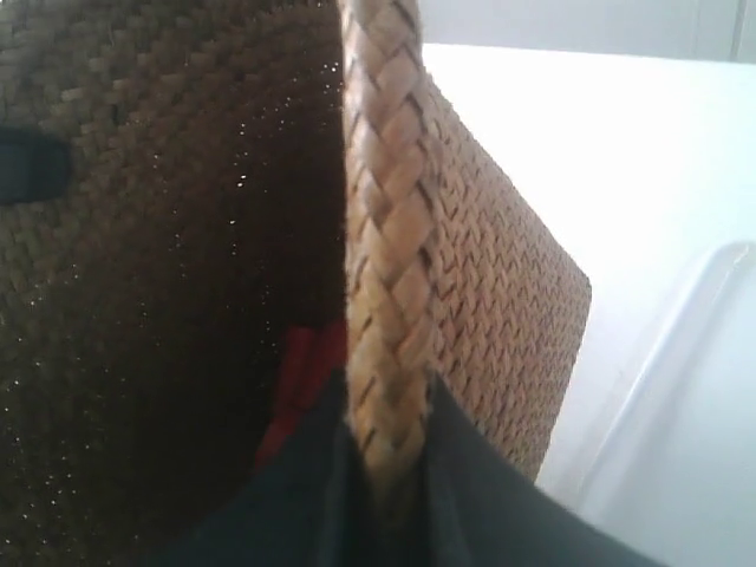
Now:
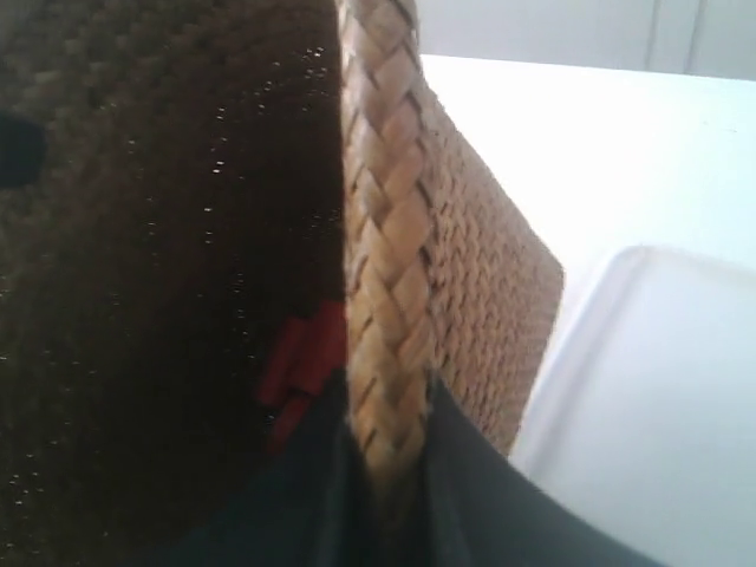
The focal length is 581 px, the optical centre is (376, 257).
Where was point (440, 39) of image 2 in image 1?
[531, 48]
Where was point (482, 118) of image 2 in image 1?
[576, 123]
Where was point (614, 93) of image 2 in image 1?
[722, 99]
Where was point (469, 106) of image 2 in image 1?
[562, 112]
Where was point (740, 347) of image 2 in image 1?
out of view
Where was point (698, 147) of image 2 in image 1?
out of view
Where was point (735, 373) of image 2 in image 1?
out of view
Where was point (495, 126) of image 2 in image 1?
[590, 131]
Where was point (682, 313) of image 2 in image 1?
out of view
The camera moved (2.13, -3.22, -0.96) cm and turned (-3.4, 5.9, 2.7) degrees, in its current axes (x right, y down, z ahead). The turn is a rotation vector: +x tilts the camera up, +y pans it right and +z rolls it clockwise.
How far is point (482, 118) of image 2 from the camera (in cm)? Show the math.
Same point in image 1: (576, 123)
Lens distortion: small
Corrected for the turn = (576, 123) rotated by (3.4, -5.9, -2.7) degrees = (507, 83)
Shift in y = 83 - 118 = -35 px
Pixels from centre = 83 - 257 = -174 px
Depth = (focal length * move down - pixels from centre * move ahead) / shift = (581 * (-3.22) - (-174) * (-0.96)) / (-35) = (-1870.82 - 167.04) / (-35) = -2037.86 / (-35) = 58.2 cm
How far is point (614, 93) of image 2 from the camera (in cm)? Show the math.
Same point in image 1: (722, 99)
Lens distortion: small
Corrected for the turn = (722, 99) rotated by (3.4, -5.9, -2.7) degrees = (643, 56)
Shift in y = 56 - 93 = -37 px
Pixels from centre = 56 - 257 = -201 px
Depth = (focal length * move down - pixels from centre * move ahead) / shift = (581 * (-3.22) - (-201) * (-0.96)) / (-37) = (-1870.82 - 192.96) / (-37) = -2063.78 / (-37) = 55.8 cm
